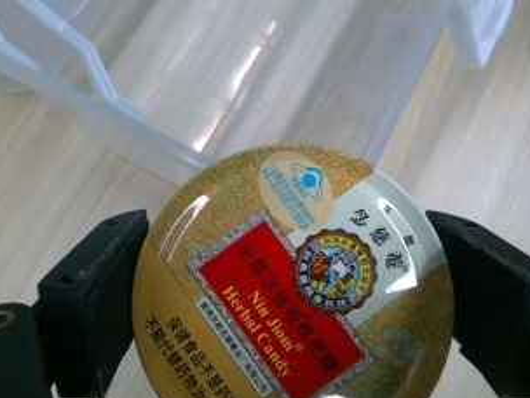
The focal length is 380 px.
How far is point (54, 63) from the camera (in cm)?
26.3
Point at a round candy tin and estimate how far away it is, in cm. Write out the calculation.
Pixel: (293, 299)
Edge pixels: (136, 281), (448, 281)
Apparent size = 448 − 136 = 312 px
True size ≈ 6.4 cm
Depth = focal length × true size / apparent size = 380 × 6.4 / 312 = 7.8 cm
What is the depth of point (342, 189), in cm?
7.8
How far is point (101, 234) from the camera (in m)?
0.082
